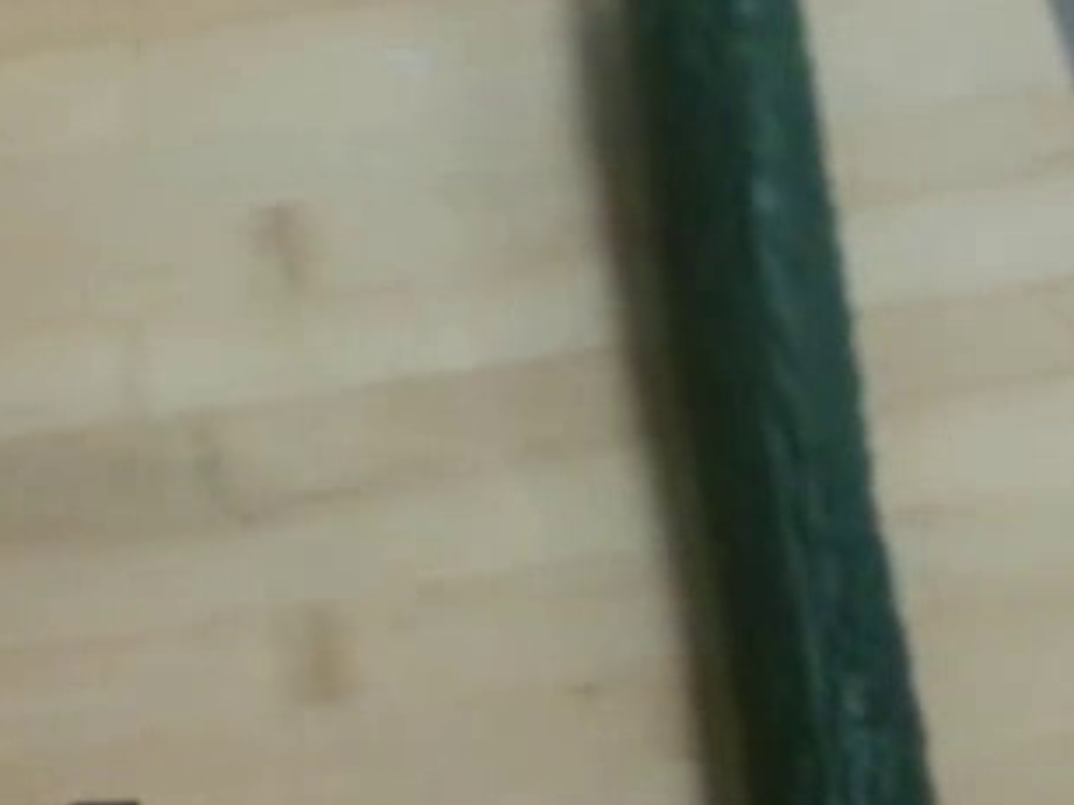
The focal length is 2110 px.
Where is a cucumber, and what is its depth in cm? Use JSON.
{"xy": [718, 40], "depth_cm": 45.9}
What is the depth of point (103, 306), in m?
0.479
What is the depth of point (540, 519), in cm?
46.1
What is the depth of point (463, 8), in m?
0.506
